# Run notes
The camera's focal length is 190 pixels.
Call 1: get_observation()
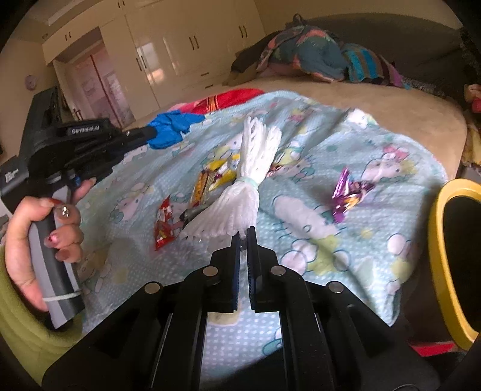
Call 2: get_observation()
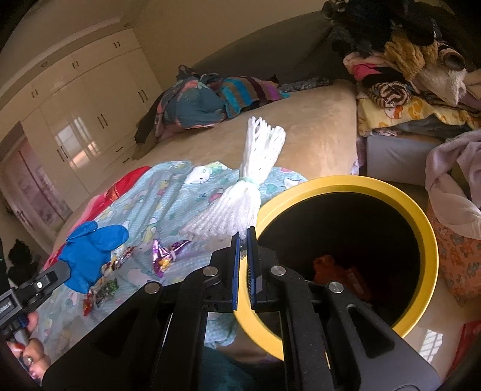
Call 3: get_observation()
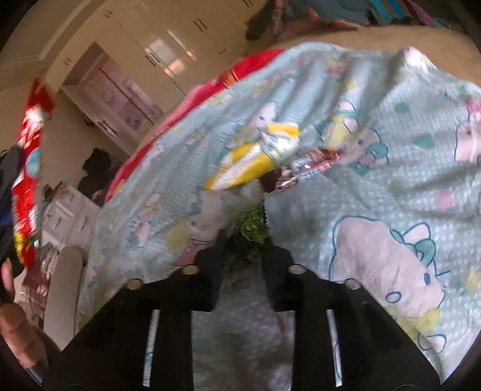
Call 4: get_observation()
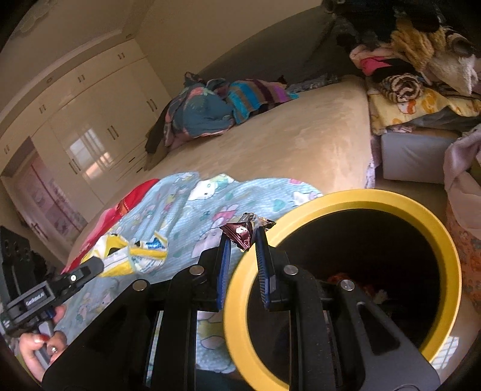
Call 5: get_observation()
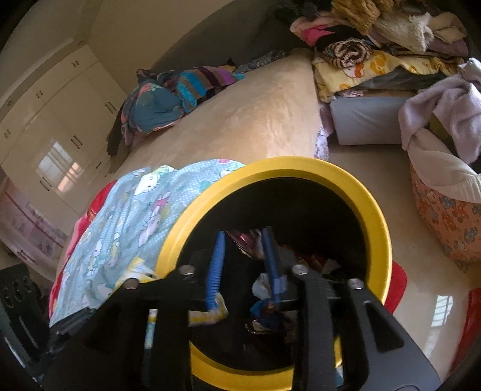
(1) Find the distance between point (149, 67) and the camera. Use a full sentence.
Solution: The camera is separated from point (149, 67) by 183.8 cm.
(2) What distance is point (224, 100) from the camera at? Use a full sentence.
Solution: Point (224, 100) has a depth from the camera of 75.8 cm.
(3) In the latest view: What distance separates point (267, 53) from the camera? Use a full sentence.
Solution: Along the camera's viewing axis, point (267, 53) is 103.6 cm out.
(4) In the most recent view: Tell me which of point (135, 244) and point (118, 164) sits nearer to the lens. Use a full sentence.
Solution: Out of point (135, 244) and point (118, 164), closest to the camera is point (135, 244).
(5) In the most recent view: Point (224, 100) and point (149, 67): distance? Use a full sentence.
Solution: Measured point to point, point (224, 100) and point (149, 67) are 201.0 cm apart.
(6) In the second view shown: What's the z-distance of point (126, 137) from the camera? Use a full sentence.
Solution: Point (126, 137) sits 244.1 cm from the camera.
